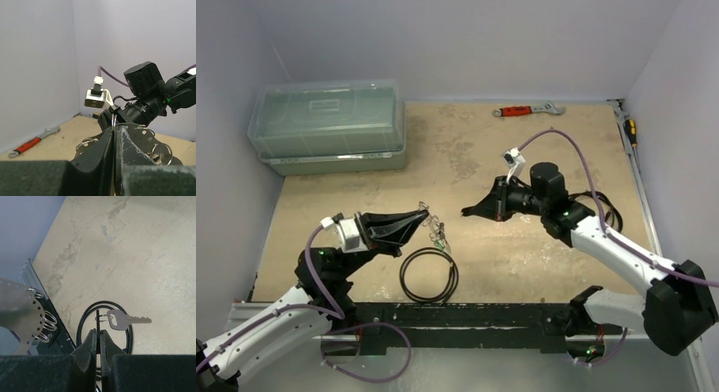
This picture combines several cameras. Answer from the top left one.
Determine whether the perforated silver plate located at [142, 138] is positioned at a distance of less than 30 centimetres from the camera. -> yes
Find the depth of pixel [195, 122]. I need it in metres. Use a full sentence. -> The distance between the lens and pixel [195, 122] is 0.728 metres.
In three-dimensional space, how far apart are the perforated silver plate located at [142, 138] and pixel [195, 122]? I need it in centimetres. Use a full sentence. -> As the crow flies, the perforated silver plate located at [142, 138] to pixel [195, 122] is 70.2 centimetres.
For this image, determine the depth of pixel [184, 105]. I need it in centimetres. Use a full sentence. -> Pixel [184, 105] sits 33.8 centimetres from the camera.
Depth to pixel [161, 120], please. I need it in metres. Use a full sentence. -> The camera sees pixel [161, 120] at a depth of 0.821 metres.
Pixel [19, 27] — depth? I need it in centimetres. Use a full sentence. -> In this image, the depth of pixel [19, 27] is roughly 74.3 centimetres.
